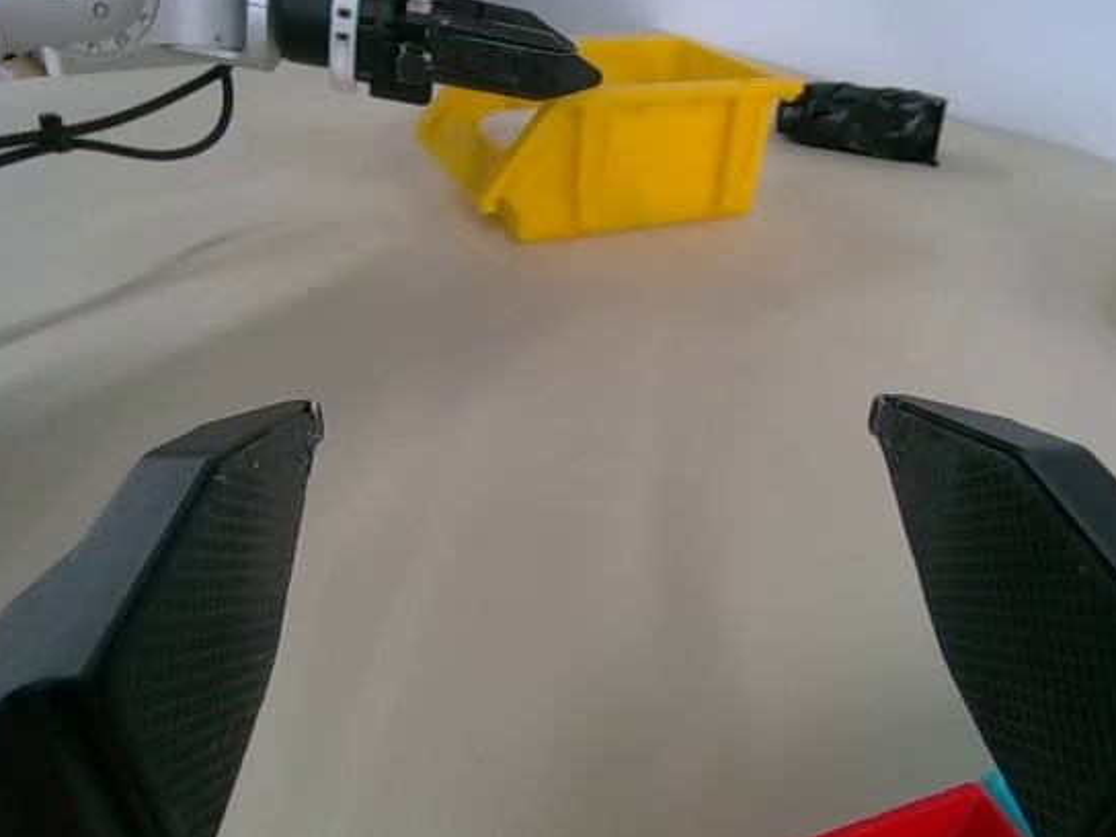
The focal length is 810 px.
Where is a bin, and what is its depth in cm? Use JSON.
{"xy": [622, 152], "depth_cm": 40.9}
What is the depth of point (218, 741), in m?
0.070
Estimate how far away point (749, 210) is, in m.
0.469
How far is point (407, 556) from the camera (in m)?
0.231
